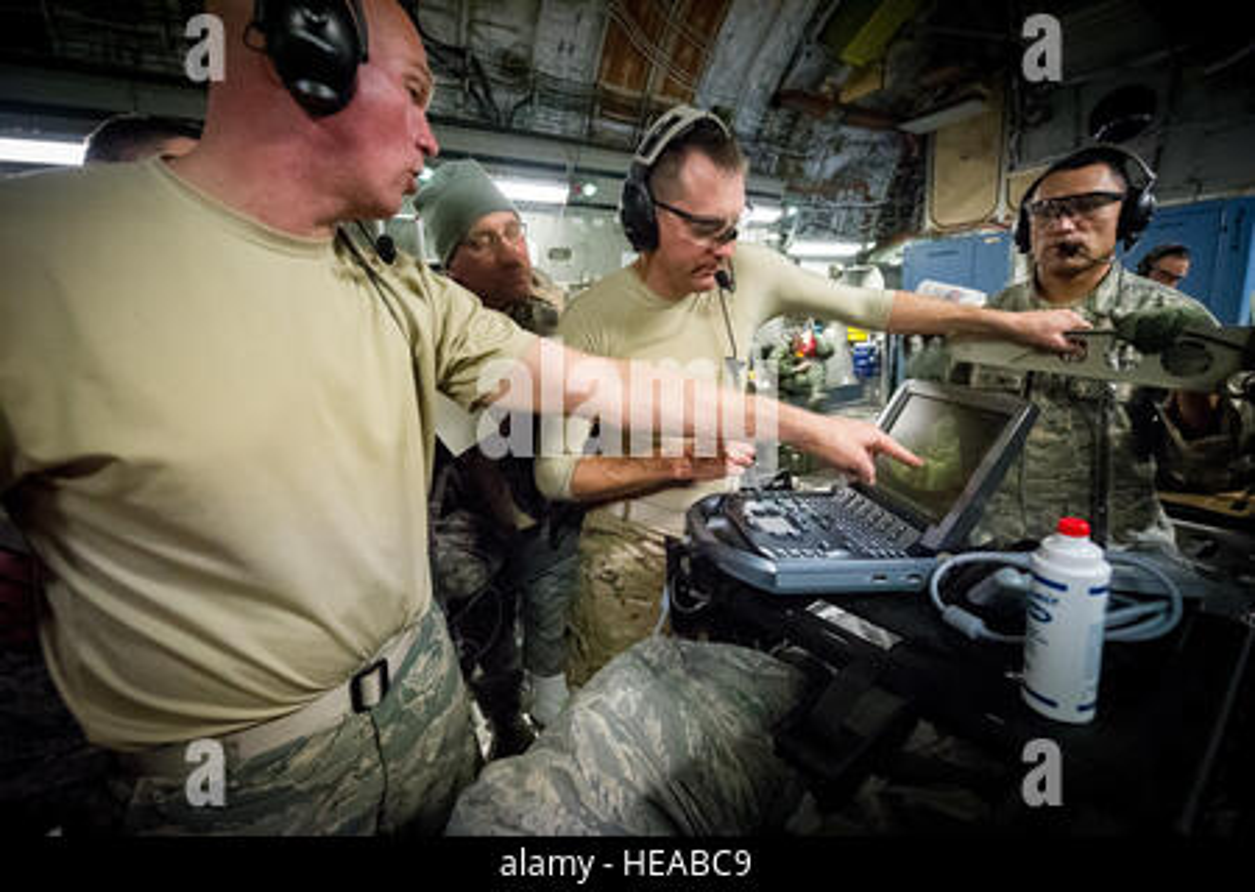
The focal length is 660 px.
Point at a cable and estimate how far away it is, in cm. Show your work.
Location: (1116, 617)
Endpoints: (930, 595), (1183, 611)
Apparent size = √((1183 − 930)² + (611 − 595)²) = 254 px
Physical size ≈ 24.3 cm
Distance from the camera = focal length × physical size ÷ apparent size = 660 × 24.3 ÷ 254 = 63.1 cm
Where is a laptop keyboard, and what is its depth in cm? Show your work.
Location: (821, 525)
Endpoints: (729, 514), (913, 536)
Apparent size = √((913 − 729)² + (536 − 514)²) = 185 px
Physical size ≈ 24.5 cm
Distance from the camera = focal length × physical size ÷ apparent size = 660 × 24.5 ÷ 185 = 87.4 cm
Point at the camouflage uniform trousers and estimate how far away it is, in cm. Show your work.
Location: (336, 767)
Endpoints: (101, 829), (469, 723)
Apparent size = √((469 − 101)² + (829 − 723)²) = 383 px
Physical size ≈ 45.0 cm
Distance from the camera = focal length × physical size ÷ apparent size = 660 × 45.0 ÷ 383 = 77.5 cm
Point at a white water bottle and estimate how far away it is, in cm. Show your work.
Location: (1066, 625)
Endpoints: (1061, 720), (1072, 519)
Apparent size = √((1072 − 1061)² + (720 − 519)²) = 201 px
Physical size ≈ 16.7 cm
Distance from the camera = focal length × physical size ÷ apparent size = 660 × 16.7 ÷ 201 = 54.8 cm
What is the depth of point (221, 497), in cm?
63.4
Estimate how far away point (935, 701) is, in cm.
58.6
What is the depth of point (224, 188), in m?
0.67
